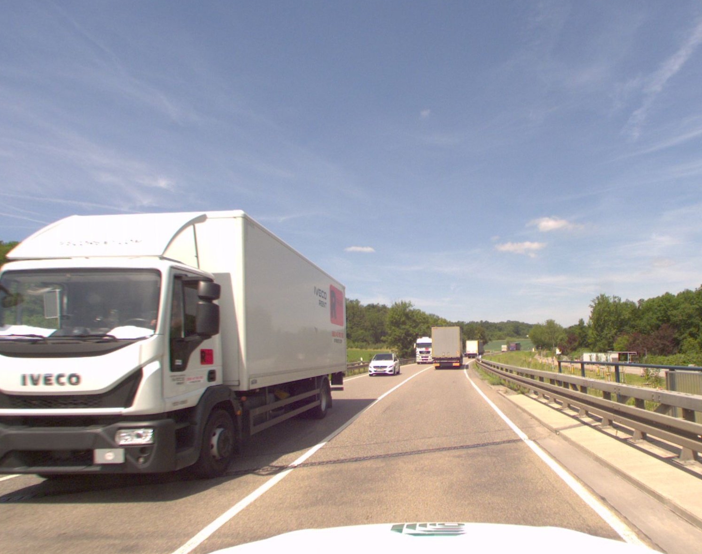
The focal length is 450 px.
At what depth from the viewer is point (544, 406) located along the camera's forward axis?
10.6 meters

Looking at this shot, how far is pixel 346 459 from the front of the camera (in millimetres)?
6522

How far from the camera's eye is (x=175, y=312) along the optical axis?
751 cm

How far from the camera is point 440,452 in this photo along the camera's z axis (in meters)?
6.56

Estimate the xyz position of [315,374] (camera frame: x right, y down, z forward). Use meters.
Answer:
(-0.78, 2.14, 10.14)

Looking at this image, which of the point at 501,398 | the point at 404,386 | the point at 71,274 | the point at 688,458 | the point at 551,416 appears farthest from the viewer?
the point at 404,386

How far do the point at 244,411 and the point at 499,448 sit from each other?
3937 mm

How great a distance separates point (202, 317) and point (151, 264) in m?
1.15

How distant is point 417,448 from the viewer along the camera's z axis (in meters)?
7.00

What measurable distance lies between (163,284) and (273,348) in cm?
205

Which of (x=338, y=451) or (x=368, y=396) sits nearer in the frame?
(x=338, y=451)

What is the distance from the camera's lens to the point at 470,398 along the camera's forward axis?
47.4ft

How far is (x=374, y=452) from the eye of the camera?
684 centimetres

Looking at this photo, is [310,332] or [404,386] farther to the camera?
[404,386]

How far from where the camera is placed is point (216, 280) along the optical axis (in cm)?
770

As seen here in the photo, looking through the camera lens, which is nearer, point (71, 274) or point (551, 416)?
point (71, 274)

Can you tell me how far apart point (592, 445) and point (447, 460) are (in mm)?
2223

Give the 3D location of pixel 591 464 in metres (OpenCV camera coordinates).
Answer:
(3.18, 2.44, 5.39)

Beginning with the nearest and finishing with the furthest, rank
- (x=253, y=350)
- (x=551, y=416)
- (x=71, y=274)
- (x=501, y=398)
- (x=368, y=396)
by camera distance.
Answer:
(x=71, y=274) → (x=253, y=350) → (x=551, y=416) → (x=501, y=398) → (x=368, y=396)

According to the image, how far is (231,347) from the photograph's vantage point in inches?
264

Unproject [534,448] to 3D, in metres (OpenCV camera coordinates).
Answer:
(2.88, 2.64, 6.52)

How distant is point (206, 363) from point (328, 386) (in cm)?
566

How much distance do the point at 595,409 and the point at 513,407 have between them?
485cm
